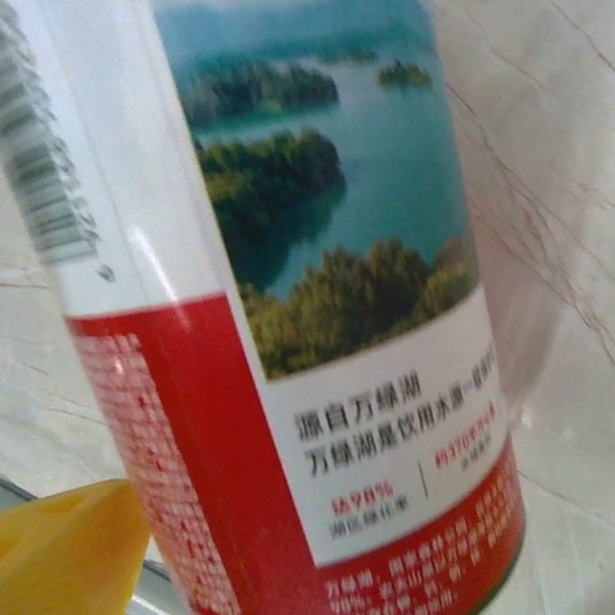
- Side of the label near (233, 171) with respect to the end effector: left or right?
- left
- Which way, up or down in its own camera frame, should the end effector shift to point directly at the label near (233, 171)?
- up
